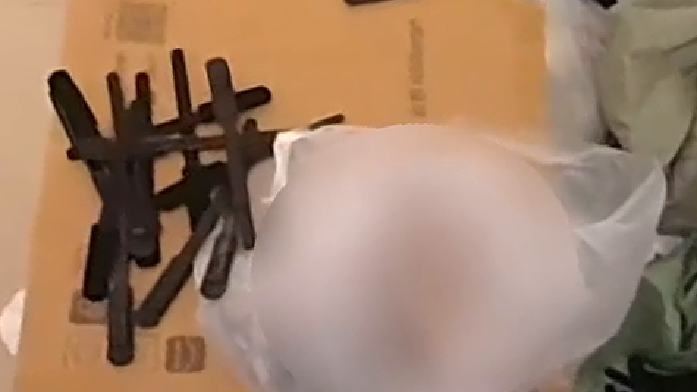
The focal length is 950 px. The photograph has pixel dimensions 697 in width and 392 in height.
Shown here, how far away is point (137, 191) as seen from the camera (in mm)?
700

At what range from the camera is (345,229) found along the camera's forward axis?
0.592m

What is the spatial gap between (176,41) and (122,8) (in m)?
0.048

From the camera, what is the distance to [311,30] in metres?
0.772

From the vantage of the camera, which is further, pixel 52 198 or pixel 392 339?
pixel 52 198

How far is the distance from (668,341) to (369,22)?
0.424 metres

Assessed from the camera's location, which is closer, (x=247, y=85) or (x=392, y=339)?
(x=392, y=339)

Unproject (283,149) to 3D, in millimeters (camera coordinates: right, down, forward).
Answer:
(-40, -29, 610)

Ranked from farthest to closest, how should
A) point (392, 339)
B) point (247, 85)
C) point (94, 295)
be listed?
point (247, 85)
point (94, 295)
point (392, 339)

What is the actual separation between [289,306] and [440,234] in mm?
106

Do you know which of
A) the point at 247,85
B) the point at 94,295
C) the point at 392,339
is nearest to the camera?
the point at 392,339

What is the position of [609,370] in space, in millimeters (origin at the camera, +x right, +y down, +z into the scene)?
(264, 176, 928)

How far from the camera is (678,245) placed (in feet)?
3.153

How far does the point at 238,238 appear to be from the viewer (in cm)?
68.4

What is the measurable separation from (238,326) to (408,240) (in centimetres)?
13.7

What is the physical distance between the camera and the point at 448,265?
607 mm

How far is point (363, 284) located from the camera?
0.588m

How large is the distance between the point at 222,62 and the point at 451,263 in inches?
9.81

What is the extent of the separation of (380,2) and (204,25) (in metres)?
0.141

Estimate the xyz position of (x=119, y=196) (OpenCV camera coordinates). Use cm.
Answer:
(-16.3, 0.1, 69.8)

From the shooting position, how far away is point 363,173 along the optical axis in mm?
601

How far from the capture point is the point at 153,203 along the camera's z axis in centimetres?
69.8

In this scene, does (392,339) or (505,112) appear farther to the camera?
(505,112)
